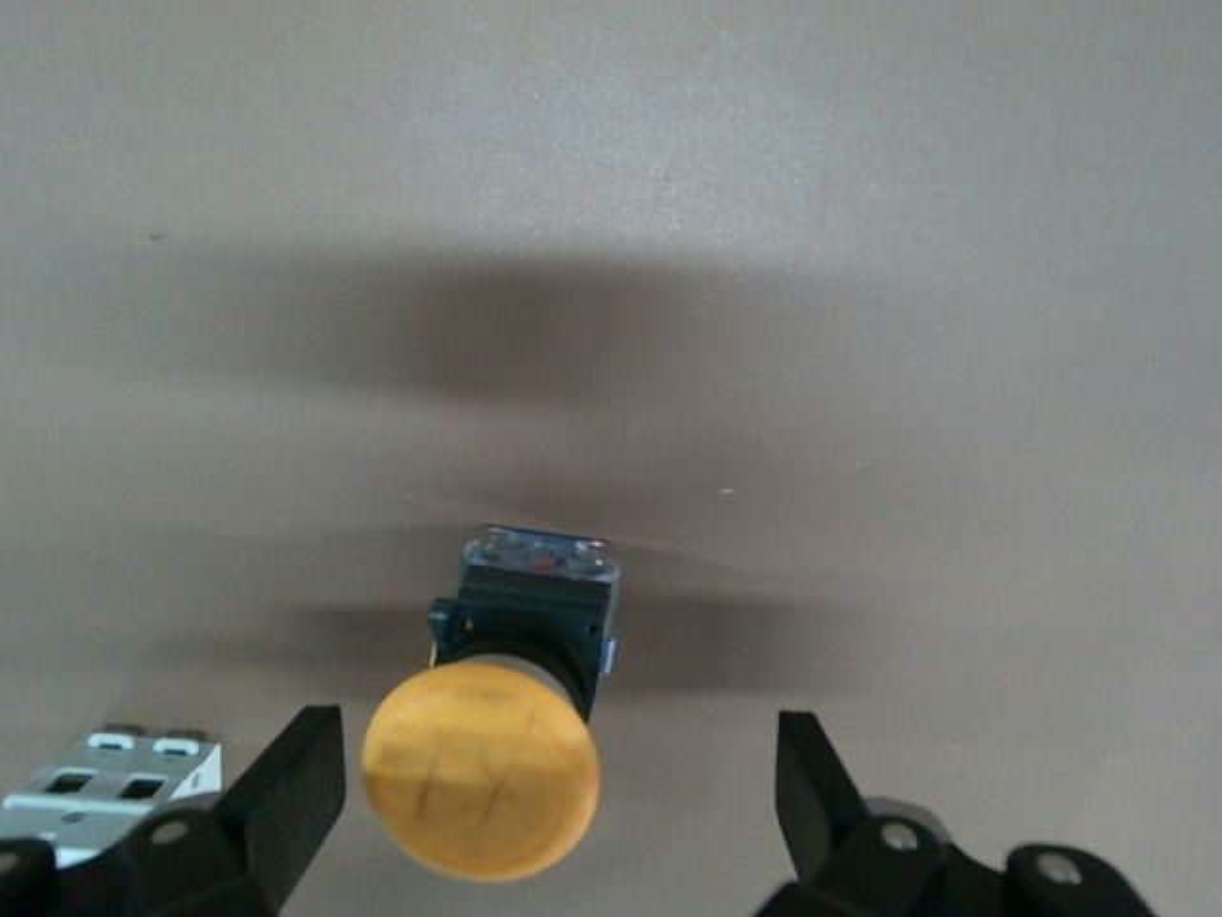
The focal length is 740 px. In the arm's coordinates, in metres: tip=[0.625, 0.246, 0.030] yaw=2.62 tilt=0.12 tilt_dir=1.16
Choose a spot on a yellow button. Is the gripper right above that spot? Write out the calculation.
Yellow button: at (482, 763)
Spot straight below the gripper: (567, 730)
Error right in the image ≈ -0.010 m
Error up in the image ≈ 0.024 m, after correcting for the viewing angle (in raw pixels, the point is below the landing spot)
Image right, in the arm's axes = (cos(yaw), sin(yaw)) = (cos(2.62), sin(2.62)) = (-0.867, 0.498)
Image up, in the arm's axes = (-sin(yaw), cos(yaw)) = (-0.498, -0.867)
Move = error right × image right + error up × image up = -0.010 × (-0.867, 0.498) + 0.024 × (-0.498, -0.867) = (-0.003, -0.026) m
Target = tip + move = (0.625, 0.246) + (-0.003, -0.026) = (0.622, 0.220) m
Distance to move = √((-0.003)² + (-0.026)²) = 0.026 m
Lined up (within 0.02 m)? 0.026 ≥ 0.02, so no
